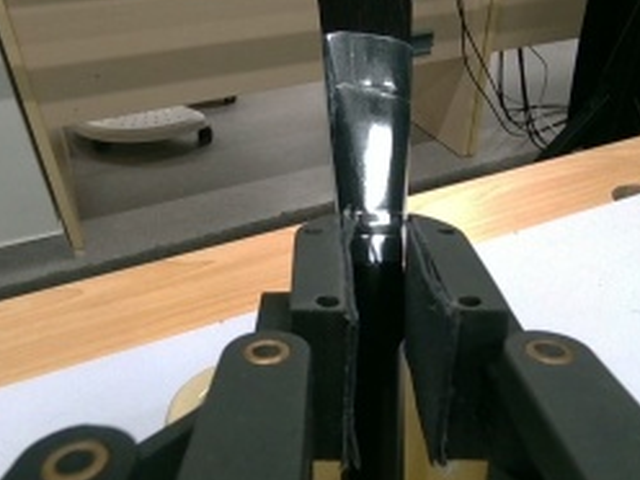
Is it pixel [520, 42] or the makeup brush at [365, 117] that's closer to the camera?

The makeup brush at [365, 117].

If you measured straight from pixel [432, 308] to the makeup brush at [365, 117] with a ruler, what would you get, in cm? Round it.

Roughly 3 cm.

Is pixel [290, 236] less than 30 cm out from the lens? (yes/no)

No.

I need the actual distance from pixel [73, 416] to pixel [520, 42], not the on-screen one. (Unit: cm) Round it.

Roughly 167 cm.

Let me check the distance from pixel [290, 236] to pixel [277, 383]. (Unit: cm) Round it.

Roughly 34 cm.

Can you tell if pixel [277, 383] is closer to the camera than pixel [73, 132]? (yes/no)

Yes.

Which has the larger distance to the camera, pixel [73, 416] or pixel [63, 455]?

Pixel [73, 416].

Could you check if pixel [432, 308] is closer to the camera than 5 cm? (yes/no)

No.

